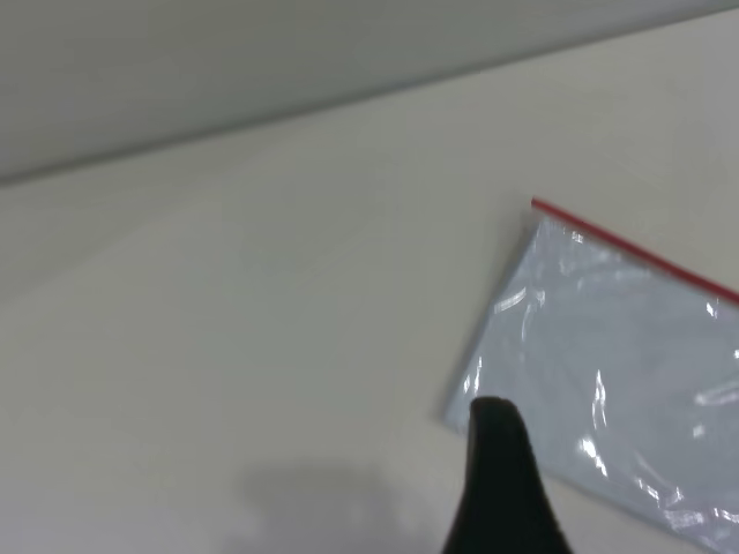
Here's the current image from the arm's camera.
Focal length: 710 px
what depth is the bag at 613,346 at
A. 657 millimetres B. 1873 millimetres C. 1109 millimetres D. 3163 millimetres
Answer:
A
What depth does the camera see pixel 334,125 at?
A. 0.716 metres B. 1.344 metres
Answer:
A
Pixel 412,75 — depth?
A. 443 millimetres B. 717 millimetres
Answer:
B
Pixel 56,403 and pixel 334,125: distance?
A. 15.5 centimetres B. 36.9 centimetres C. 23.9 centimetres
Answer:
B
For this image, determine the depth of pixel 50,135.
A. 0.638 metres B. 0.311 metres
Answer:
A
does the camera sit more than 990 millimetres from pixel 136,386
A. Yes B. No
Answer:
B
